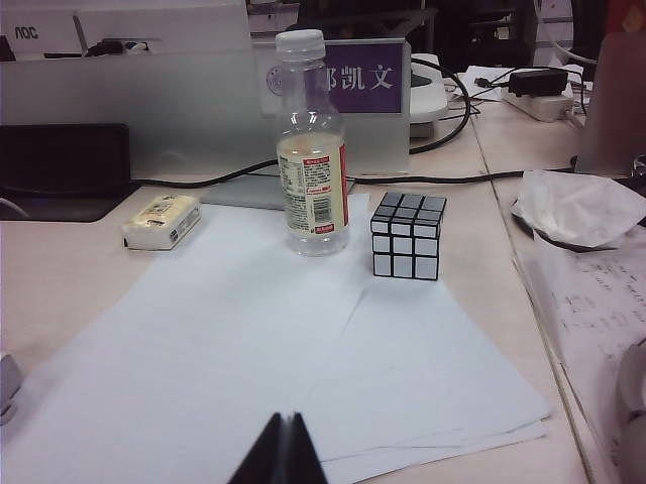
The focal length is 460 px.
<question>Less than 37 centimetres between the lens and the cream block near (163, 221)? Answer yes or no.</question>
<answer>no</answer>
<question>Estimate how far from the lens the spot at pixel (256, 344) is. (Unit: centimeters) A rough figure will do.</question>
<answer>36</answer>
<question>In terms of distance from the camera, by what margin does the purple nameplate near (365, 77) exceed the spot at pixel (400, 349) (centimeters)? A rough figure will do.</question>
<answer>21</answer>
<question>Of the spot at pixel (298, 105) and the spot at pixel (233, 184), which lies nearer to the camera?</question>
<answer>spot at pixel (298, 105)</answer>
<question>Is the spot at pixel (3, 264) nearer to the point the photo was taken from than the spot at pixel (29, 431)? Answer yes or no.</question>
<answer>no</answer>
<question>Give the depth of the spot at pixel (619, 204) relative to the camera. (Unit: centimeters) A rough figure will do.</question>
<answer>42</answer>
